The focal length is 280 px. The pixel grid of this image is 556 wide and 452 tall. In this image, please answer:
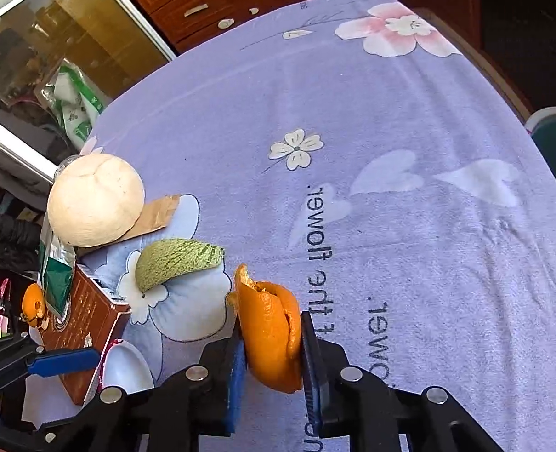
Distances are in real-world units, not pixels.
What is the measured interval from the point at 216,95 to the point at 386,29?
0.681 ft

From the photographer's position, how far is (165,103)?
346 mm

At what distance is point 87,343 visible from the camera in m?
0.174

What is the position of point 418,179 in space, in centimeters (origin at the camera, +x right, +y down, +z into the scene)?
(8.5, -3.0, 15.6)

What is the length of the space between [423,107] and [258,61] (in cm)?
20.5

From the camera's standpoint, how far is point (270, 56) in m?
0.292

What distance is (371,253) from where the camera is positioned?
0.148 m

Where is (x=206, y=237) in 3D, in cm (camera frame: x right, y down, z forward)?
(-5.1, 0.8, 19.9)

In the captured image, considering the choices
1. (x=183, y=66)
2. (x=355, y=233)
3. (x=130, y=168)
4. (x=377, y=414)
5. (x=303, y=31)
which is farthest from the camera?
(x=183, y=66)

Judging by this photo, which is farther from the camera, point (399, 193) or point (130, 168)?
point (130, 168)

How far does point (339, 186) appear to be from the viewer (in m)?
0.175

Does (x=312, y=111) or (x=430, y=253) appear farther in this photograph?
(x=312, y=111)

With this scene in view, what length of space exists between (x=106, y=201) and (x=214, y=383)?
7.78 inches

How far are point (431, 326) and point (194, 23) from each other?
1.478 meters

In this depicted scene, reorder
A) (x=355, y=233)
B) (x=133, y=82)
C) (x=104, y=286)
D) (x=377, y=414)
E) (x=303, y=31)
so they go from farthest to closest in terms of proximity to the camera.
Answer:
(x=133, y=82)
(x=303, y=31)
(x=104, y=286)
(x=355, y=233)
(x=377, y=414)

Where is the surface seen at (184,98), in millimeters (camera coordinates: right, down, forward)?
(-118, -166, 324)

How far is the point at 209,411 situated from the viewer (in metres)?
0.064

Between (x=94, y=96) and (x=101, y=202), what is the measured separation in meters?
0.996

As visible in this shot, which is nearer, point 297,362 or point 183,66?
point 297,362

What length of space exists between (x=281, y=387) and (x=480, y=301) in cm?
10.5

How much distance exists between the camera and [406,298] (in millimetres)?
130

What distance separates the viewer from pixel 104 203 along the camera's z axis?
0.679 feet

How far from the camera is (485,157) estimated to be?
5.64 inches
